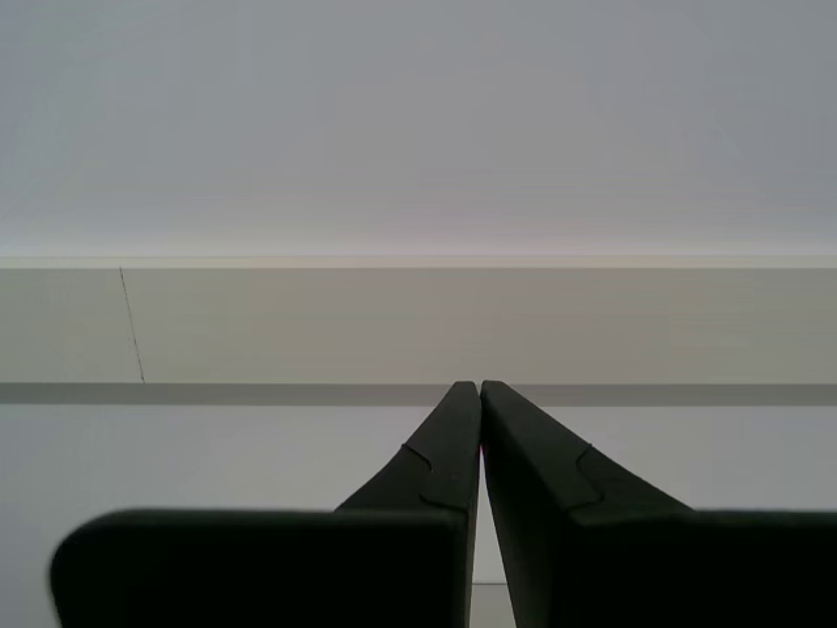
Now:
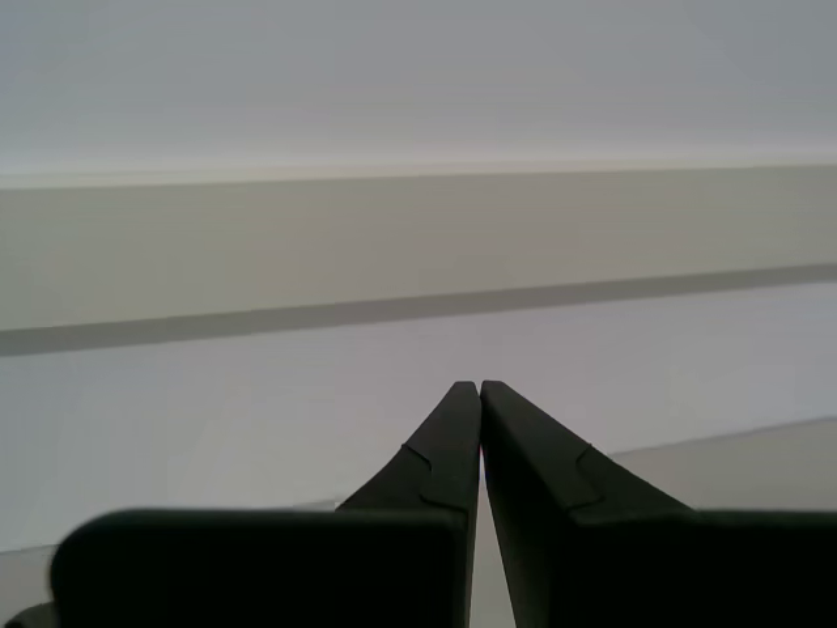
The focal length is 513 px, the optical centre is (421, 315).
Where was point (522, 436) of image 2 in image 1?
on the gripper
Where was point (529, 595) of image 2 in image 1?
on the gripper
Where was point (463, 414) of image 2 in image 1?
on the gripper
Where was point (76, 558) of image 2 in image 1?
on the gripper
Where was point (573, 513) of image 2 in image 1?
on the gripper
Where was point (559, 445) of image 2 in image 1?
on the gripper
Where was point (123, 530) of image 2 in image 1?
on the gripper
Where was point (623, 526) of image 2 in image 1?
on the gripper
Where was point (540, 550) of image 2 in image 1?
on the gripper
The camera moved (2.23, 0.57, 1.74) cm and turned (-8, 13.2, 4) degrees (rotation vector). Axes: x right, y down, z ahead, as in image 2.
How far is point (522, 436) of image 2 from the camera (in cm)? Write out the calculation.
Match in image 1: it moves with the camera, so can't triangulate
Estimated depth ≈ 7.6 cm
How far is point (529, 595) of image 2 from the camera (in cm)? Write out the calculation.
Match in image 1: it moves with the camera, so can't triangulate
Estimated depth ≈ 7.1 cm
